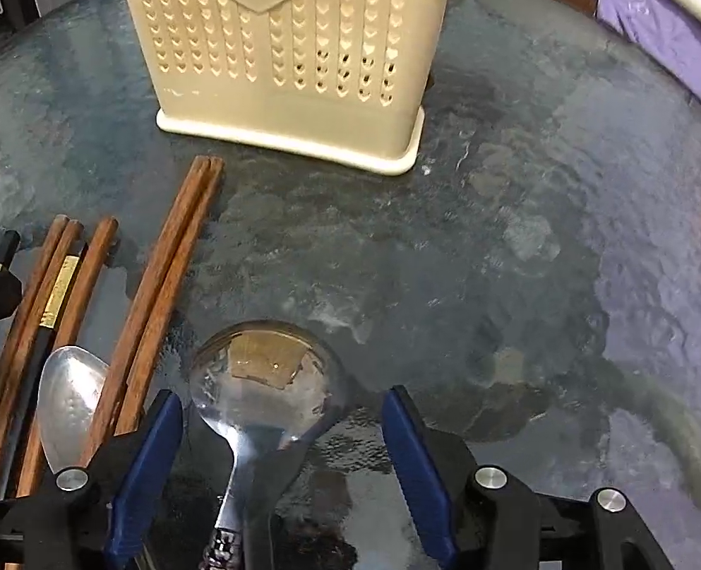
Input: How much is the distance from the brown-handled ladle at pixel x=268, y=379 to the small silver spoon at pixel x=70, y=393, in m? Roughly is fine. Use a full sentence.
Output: The distance separating the brown-handled ladle at pixel x=268, y=379 and the small silver spoon at pixel x=70, y=393 is roughly 0.06 meters.
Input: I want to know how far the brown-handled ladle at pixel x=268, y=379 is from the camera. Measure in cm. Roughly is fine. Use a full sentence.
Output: The camera is separated from the brown-handled ladle at pixel x=268, y=379 by 12 centimeters.
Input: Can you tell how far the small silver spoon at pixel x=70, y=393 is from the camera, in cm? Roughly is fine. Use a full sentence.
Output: Along the camera's viewing axis, the small silver spoon at pixel x=70, y=393 is 11 centimeters out.
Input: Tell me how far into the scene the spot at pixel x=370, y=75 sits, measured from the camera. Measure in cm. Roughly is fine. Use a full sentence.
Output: The camera is separated from the spot at pixel x=370, y=75 by 15 centimeters.
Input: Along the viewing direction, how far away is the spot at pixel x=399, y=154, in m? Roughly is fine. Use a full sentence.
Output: From the lens, the spot at pixel x=399, y=154 is about 0.19 meters away.
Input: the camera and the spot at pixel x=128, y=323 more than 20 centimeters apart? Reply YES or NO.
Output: NO
